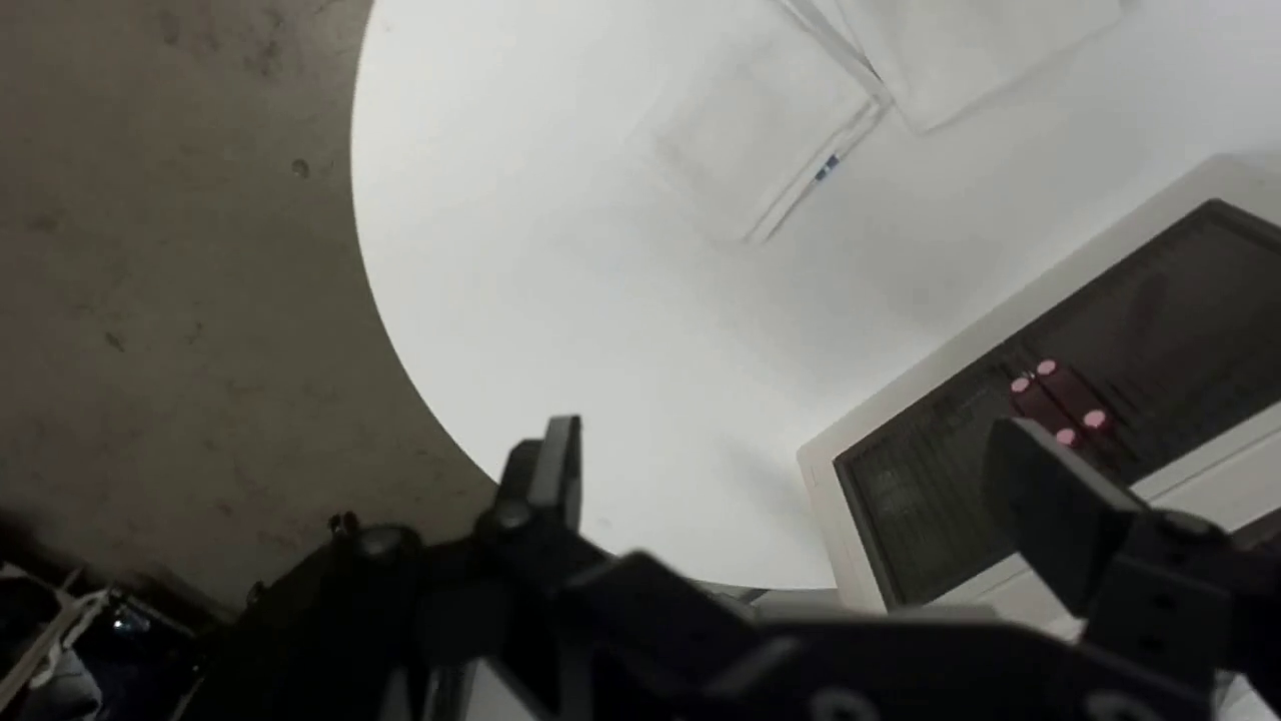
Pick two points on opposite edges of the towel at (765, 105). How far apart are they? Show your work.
Physical size ≈ 18.3 cm
Endpoints: (678, 204), (826, 38)
Size in pixels = √((826 - 678)² + (204 - 38)²) = 222 px
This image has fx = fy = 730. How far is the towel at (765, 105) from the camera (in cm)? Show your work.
Distance from the camera = focal length × physical size / size in pixels = 730 × 18.3 / 222 = 60.2 cm
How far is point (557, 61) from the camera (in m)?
0.62
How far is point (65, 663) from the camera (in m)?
2.00
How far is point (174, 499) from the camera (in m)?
2.08
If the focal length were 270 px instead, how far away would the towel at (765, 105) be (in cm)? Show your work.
Distance from the camera = focal length × physical size / size in pixels = 270 × 18.3 / 222 = 22.3 cm
